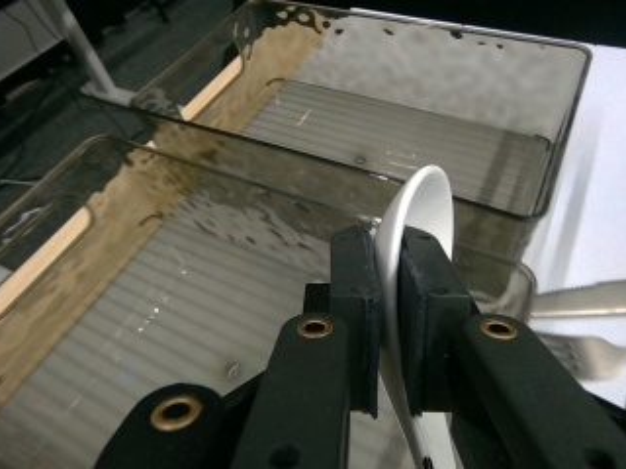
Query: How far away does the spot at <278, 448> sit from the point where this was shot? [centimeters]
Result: Roughly 5.0 centimeters from the viewpoint.
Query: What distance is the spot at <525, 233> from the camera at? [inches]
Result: About 7.4 inches from the camera.
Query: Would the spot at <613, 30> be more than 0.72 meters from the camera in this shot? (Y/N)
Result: N
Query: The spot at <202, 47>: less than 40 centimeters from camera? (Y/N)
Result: Y
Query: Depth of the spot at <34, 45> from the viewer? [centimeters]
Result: I'd estimate 146.2 centimeters.
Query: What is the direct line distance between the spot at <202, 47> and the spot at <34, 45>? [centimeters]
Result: It comes to 149.9 centimeters.
